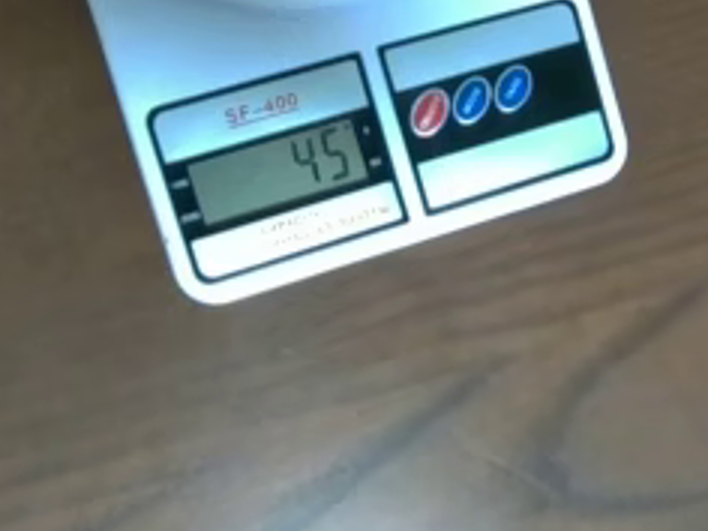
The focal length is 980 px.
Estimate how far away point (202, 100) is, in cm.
29.5
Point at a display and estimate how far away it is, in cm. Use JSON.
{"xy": [304, 163], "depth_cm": 30.4}
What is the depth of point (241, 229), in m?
0.298
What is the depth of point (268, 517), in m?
0.308
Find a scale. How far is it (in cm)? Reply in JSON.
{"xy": [364, 121], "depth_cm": 30.7}
